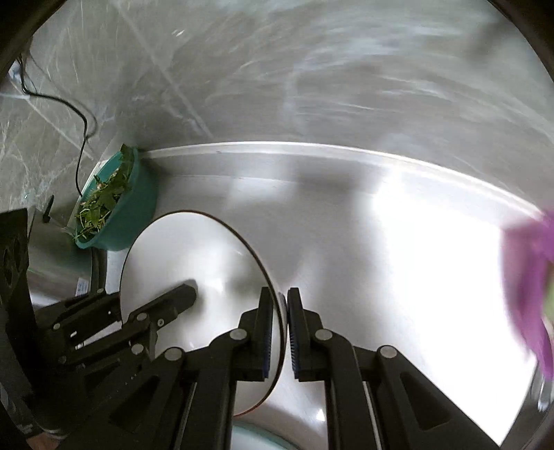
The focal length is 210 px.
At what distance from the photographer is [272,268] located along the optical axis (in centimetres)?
24.3

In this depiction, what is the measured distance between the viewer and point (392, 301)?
0.193 m

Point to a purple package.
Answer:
(530, 276)

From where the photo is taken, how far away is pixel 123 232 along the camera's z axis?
290 mm

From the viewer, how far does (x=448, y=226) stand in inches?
7.80

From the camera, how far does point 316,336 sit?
7.5cm

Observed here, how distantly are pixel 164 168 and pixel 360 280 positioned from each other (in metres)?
0.376

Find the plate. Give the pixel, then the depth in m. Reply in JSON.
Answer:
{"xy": [187, 249], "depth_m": 0.142}

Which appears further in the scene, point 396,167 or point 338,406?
point 396,167

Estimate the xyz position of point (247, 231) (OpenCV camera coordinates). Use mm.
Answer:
(-39, -9, 268)

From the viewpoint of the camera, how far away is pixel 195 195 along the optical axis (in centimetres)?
31.8

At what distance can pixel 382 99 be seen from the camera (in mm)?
140

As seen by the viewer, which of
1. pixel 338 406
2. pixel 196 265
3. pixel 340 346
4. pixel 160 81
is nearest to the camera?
pixel 338 406

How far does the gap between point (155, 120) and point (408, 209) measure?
37.0 cm

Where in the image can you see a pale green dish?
(253, 440)

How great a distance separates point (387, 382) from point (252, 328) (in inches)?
2.12

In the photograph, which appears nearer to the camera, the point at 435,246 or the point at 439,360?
the point at 439,360

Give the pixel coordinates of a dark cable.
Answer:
(80,114)

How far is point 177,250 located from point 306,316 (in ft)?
0.346

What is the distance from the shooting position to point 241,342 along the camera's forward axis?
0.221ft

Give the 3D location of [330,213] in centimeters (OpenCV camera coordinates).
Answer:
(6.3, -3.0, 24.7)
